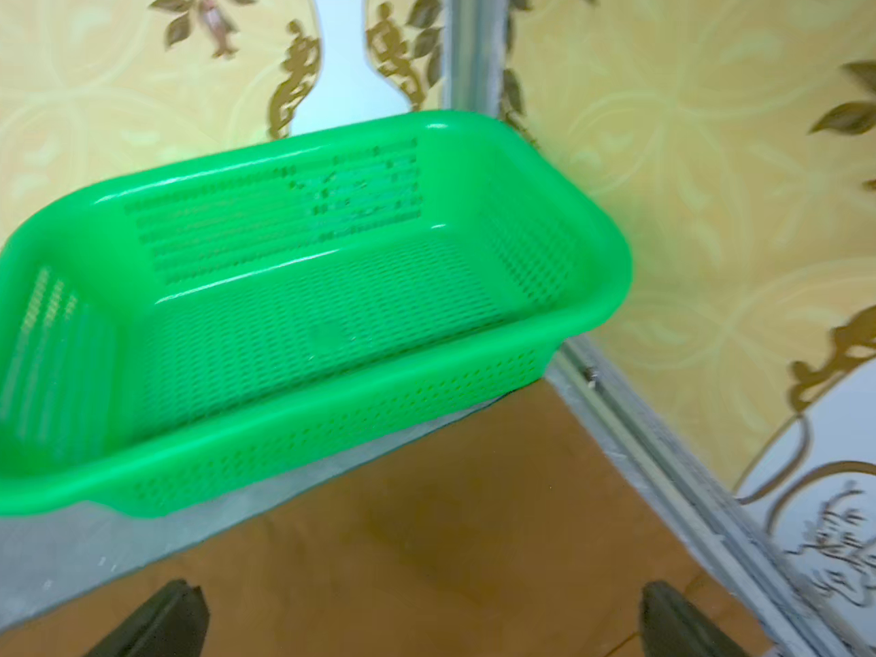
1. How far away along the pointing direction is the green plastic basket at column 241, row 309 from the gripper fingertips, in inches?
Around 12.1 inches
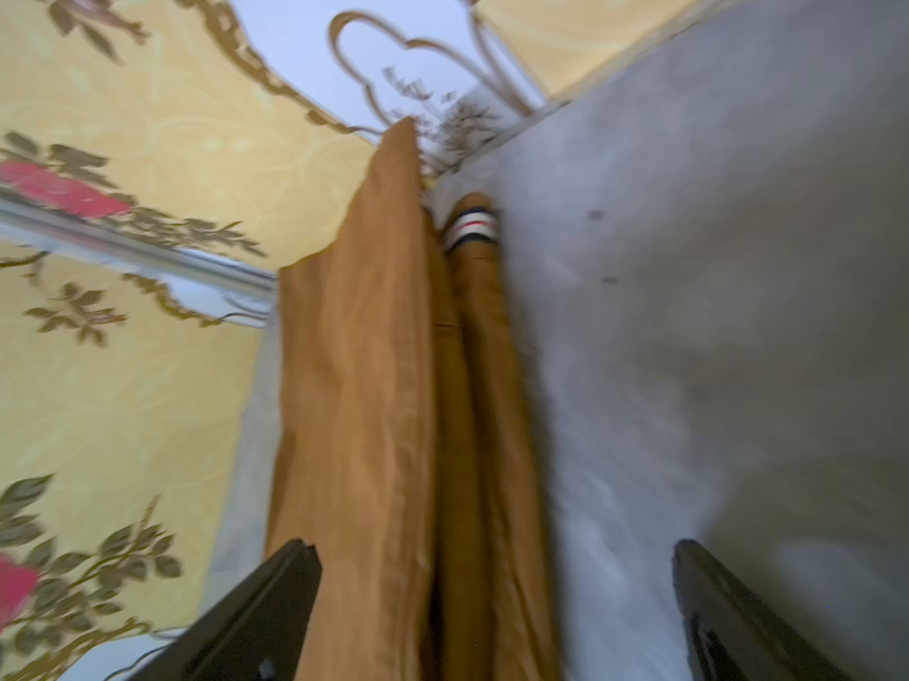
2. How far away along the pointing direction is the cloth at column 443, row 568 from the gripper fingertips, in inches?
Around 0.9 inches
